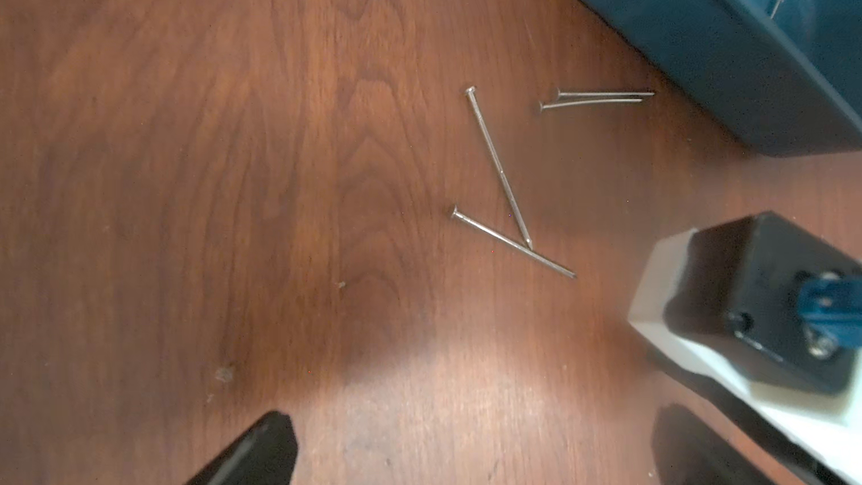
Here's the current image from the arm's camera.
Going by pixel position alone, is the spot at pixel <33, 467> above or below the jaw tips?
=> below
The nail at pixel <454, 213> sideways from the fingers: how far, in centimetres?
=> left 1.1cm
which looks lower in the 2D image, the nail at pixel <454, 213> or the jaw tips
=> the jaw tips
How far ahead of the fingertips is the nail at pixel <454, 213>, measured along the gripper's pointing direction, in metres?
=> 0.082m
